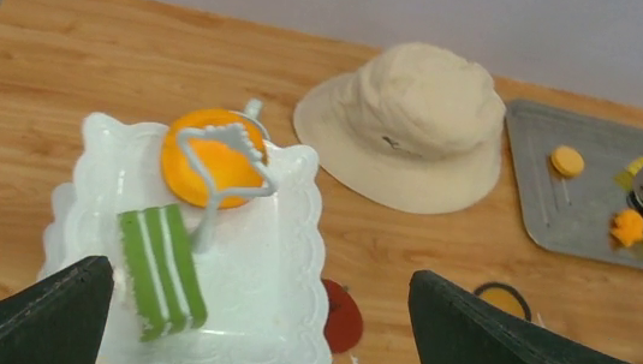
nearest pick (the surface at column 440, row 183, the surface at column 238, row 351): surface at column 238, row 351
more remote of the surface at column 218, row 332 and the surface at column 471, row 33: surface at column 471, row 33
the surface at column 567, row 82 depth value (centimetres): 89
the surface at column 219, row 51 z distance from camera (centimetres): 72
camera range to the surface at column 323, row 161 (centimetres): 67
